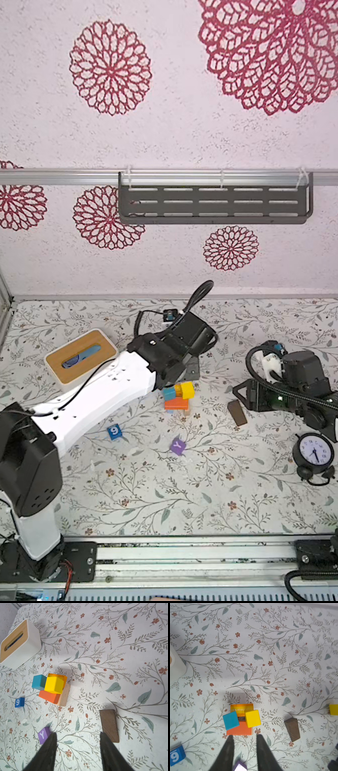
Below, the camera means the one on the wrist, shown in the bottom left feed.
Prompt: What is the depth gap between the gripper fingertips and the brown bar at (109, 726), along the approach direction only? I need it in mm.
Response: 72

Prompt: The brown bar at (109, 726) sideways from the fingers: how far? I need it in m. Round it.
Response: 0.06 to the right

